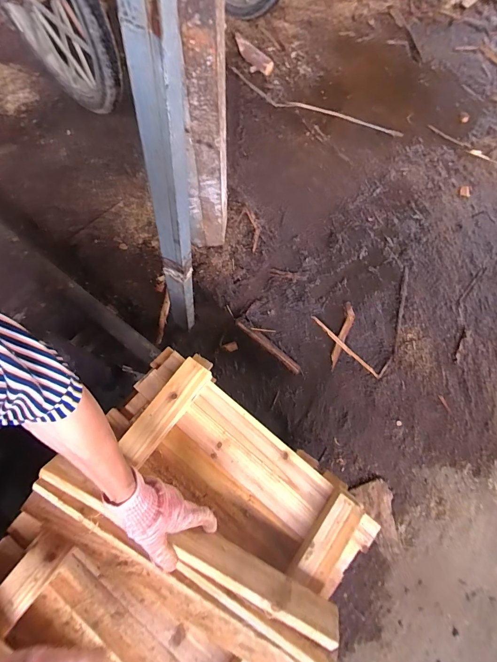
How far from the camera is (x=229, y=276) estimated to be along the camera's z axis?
1.071 m

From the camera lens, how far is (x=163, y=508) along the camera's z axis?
0.462 meters

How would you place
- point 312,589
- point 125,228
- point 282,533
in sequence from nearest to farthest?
point 312,589, point 282,533, point 125,228

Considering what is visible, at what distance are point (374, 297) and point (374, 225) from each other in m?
0.285

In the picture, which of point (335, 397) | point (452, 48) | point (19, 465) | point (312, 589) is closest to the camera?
point (312, 589)

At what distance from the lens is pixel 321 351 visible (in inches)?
41.30

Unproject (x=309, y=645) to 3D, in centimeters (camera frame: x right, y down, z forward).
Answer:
(8.8, 45.4, 48.5)

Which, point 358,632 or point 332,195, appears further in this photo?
point 332,195

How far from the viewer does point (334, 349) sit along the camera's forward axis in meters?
1.045

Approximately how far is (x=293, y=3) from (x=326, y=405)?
179.0 centimetres

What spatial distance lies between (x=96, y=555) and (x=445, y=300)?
1170mm

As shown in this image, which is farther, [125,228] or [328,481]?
[125,228]

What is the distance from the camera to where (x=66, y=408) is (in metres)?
0.321

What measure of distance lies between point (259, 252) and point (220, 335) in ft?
1.051

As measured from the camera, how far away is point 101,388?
0.907 m

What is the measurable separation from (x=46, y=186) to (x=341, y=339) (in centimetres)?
113.0

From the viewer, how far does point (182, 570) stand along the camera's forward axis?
0.483 m

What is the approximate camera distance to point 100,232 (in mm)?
1112

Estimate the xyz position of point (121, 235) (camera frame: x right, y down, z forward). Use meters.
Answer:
(-0.418, -0.314, 1.111)

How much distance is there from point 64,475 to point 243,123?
4.309 feet

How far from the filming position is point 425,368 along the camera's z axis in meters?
1.046

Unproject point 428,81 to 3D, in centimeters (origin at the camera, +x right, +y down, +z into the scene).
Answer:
(77.0, -106.8, 144.3)

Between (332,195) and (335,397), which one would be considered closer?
(335,397)
